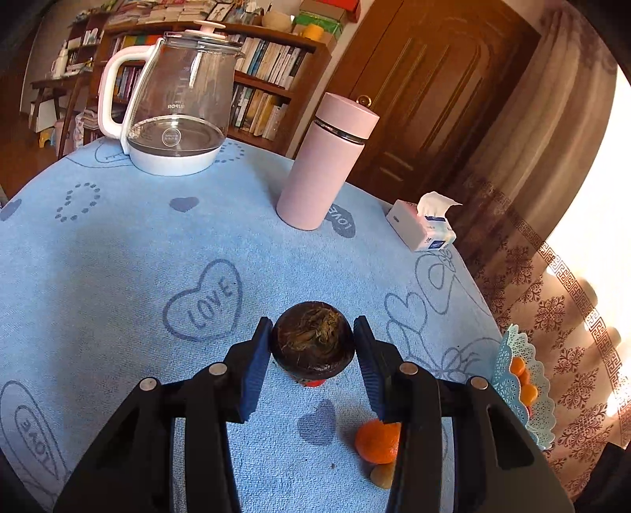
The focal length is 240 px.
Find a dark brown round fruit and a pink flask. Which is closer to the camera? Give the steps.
Dark brown round fruit: pixel (312, 349), depth ≈ 10.3 cm
Pink flask: pixel (323, 166), depth ≈ 24.2 cm
Comparison: 10.3 < 24.2
Answer: dark brown round fruit
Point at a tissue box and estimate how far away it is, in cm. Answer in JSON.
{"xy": [422, 229], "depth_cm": 36.6}
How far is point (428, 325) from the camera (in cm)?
26.8
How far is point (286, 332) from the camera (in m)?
0.107
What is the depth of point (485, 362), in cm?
26.6
